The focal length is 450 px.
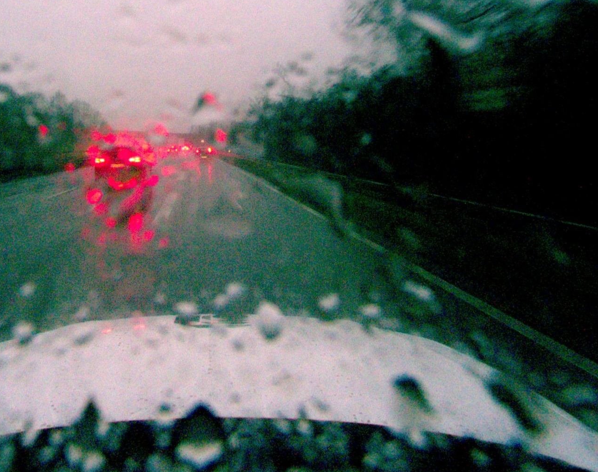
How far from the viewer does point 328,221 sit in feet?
31.1

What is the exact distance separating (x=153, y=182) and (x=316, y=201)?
19.8 feet

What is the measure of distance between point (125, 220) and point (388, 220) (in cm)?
910

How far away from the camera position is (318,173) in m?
35.0

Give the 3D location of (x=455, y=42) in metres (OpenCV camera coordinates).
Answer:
(2.24, -2.77, 6.75)

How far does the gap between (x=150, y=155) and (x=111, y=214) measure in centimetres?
233

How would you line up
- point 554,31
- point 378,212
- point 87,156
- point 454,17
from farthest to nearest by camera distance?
1. point 87,156
2. point 378,212
3. point 554,31
4. point 454,17

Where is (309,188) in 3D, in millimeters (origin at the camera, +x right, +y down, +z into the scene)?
(290, -1604, 15955)

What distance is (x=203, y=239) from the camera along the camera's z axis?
739 centimetres

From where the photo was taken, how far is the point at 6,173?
20495 millimetres

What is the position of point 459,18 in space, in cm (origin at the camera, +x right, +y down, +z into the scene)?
(229, -308, 663)

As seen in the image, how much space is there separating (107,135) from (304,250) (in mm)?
10227

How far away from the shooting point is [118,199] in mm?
14443

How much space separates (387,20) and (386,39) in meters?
0.27

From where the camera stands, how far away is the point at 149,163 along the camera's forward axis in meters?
14.8

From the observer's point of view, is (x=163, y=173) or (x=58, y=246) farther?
(x=163, y=173)

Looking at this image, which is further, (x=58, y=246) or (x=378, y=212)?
(x=378, y=212)

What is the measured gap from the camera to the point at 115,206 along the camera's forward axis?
14470mm

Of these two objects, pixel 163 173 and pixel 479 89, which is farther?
pixel 163 173

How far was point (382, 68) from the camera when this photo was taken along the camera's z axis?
6965 mm

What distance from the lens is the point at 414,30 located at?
6.74m

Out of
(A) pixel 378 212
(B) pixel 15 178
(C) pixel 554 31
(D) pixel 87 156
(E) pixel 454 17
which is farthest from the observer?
(B) pixel 15 178

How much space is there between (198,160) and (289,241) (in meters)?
34.7
